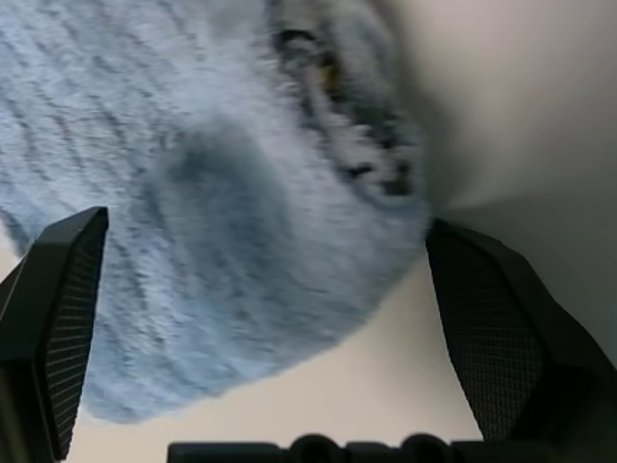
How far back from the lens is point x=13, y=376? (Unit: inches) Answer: About 3.0 inches
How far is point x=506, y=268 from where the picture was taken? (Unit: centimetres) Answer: About 10.9 centimetres
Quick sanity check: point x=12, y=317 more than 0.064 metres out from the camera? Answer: Yes
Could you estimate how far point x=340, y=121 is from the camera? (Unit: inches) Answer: About 4.2 inches
